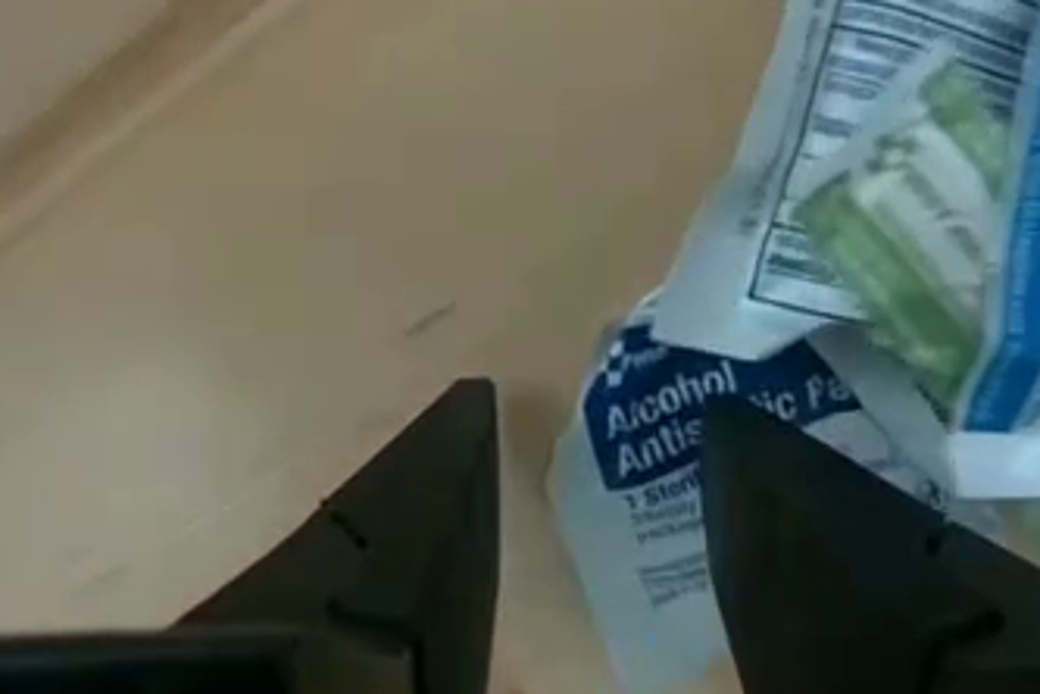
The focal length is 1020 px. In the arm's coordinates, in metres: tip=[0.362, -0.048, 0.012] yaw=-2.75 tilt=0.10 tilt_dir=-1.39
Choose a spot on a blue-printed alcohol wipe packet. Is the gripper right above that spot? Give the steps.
Blue-printed alcohol wipe packet: pixel (626, 451)
Where the gripper would land: (604, 420)
Error right in the image ≈ 0.003 m
Error up in the image ≈ -0.003 m
Image right, in the arm's axes = (cos(yaw), sin(yaw)) = (cos(-2.75), sin(-2.75)) = (-0.924, -0.382)
Image up, in the arm's axes = (-sin(yaw), cos(yaw)) = (0.382, -0.924)
Move = error right × image right + error up × image up = 0.003 × (-0.924, -0.382) + (-0.003) × (0.382, -0.924) = (-0.004, 0.002) m
Target = tip + move = (0.362, -0.048) + (-0.004, 0.002) = (0.358, -0.046) m
Length of the move = √((-0.004)² + 0.002²) = 0.004 m
Lined up (within 0.02 m)? 0.004 < 0.02, so yes
